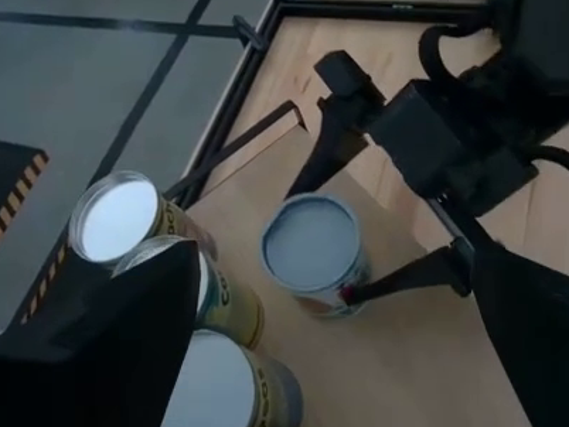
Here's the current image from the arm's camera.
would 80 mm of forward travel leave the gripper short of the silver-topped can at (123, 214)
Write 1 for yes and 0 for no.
1
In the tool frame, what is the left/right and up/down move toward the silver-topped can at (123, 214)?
left 131 mm, down 63 mm
